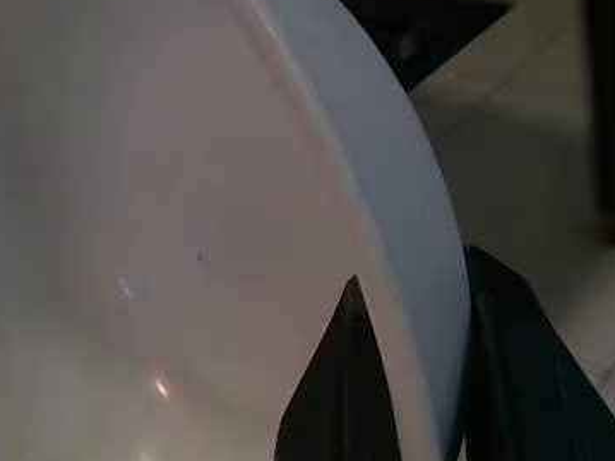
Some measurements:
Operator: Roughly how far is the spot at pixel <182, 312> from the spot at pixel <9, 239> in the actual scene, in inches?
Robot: 2.0 inches
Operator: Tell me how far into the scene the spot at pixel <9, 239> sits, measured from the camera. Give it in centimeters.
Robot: 17.3 centimeters
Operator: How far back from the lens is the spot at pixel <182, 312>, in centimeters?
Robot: 15.5 centimeters
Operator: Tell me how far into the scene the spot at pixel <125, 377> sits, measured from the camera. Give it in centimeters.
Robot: 17.2 centimeters
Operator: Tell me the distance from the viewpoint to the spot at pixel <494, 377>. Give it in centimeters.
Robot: 7.3 centimeters
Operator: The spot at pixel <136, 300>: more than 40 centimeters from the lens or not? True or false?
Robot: False
